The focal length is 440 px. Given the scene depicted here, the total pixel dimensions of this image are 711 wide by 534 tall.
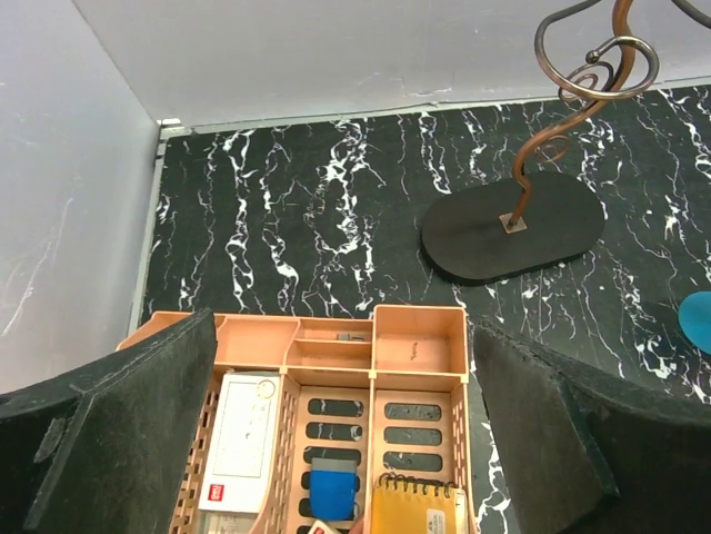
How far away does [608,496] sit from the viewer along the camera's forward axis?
7.1cm

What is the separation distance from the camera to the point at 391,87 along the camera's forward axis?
61.8cm

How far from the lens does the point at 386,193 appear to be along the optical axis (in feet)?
1.861

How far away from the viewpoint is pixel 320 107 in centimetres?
63.5

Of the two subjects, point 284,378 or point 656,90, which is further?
point 656,90

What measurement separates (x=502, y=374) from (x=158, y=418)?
9.0 cm

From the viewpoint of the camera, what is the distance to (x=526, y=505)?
0.104 m

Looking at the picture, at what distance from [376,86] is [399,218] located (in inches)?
8.17

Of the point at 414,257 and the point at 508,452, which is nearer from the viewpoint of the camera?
the point at 508,452

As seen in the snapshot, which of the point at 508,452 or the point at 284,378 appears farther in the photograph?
the point at 284,378

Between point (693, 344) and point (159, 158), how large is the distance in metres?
0.704

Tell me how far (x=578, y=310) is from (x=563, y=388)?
45.0 centimetres

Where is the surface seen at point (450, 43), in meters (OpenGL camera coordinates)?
(0.134, 0.294, -0.564)

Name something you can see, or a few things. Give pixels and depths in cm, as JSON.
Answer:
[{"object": "white box", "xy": [239, 439], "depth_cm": 36.8}, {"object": "yellow spiral notepad", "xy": [417, 506], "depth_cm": 34.3}]

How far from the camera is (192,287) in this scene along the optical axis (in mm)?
531

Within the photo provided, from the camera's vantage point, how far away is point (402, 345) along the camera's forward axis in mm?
476

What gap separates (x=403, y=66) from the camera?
23.24 inches

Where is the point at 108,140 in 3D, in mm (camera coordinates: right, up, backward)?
(-298, 161, -538)
